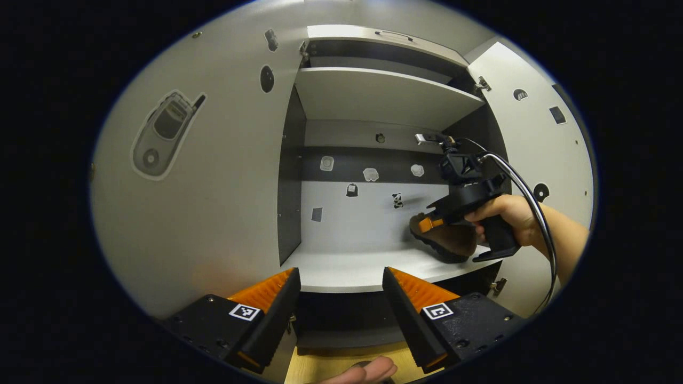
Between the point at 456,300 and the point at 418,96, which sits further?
the point at 418,96

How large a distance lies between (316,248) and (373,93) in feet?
1.542

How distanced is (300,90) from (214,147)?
35.3 cm

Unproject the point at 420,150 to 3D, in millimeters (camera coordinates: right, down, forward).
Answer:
(259, -167, 497)

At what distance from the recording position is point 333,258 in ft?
1.142

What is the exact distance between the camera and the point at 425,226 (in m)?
0.297

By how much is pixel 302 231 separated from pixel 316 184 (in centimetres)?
16.3

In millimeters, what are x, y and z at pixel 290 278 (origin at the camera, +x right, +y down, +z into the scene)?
(-44, 82, 128)

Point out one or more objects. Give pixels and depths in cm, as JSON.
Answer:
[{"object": "shelf", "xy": [368, 266], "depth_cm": 29.7}, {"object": "shoe cabinet", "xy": [288, 176], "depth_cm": 33.5}]

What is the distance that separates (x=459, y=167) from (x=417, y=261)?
22.4 centimetres

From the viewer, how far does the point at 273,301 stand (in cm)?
8.6

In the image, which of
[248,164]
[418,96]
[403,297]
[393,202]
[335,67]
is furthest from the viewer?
[393,202]

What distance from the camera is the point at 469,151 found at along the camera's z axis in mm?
376

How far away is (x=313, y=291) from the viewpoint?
0.212 m

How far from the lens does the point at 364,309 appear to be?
352 millimetres

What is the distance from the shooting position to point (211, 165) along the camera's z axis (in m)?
0.088

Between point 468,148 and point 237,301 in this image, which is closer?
point 237,301

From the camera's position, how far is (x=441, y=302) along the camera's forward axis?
0.074 meters
